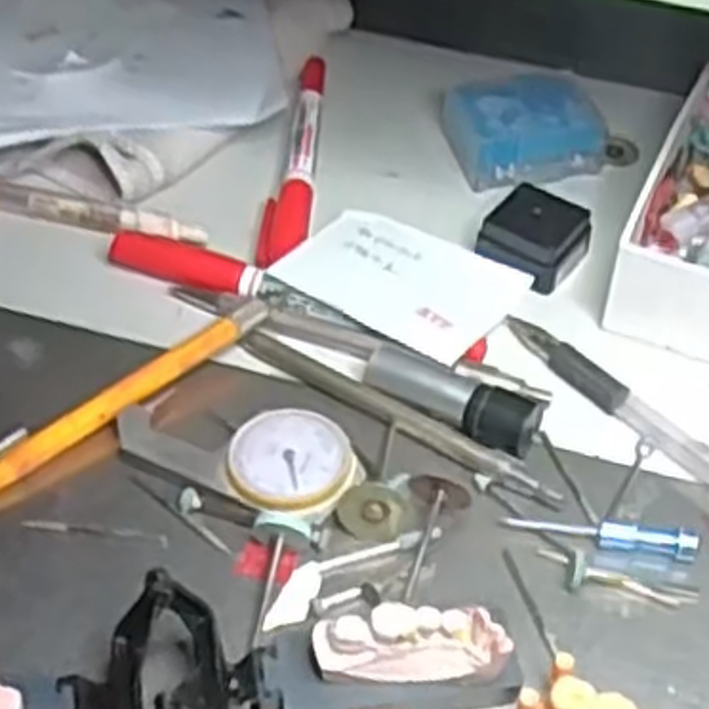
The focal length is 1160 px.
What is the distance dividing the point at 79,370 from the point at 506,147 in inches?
7.29

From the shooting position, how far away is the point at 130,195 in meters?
0.455

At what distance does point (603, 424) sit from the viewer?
1.260ft

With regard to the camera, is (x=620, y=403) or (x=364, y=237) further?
(x=364, y=237)

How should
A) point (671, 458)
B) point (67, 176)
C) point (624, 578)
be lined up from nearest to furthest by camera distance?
point (624, 578) < point (671, 458) < point (67, 176)

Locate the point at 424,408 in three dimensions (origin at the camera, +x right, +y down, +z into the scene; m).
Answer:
(0.023, 0.018, 0.377)

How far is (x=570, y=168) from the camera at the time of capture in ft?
1.555

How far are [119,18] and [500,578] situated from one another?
0.314 metres

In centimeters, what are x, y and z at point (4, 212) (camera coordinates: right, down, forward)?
(-13.0, -5.2, 45.1)

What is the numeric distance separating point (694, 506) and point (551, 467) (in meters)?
0.047

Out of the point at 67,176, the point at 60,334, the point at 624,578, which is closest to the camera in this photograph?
the point at 624,578

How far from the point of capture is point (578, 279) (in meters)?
0.439

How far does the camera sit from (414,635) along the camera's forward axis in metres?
0.295

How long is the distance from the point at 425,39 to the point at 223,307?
196 mm

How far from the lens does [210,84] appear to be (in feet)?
1.597

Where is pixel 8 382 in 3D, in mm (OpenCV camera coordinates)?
(-116, 10, 399)

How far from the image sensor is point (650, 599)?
0.335m

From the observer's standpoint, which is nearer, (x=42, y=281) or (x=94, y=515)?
(x=94, y=515)

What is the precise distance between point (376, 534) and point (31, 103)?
238mm

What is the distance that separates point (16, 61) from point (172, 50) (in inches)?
2.46

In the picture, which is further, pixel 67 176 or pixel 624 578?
pixel 67 176

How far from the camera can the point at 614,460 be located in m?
0.376

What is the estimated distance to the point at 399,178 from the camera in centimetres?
47.8
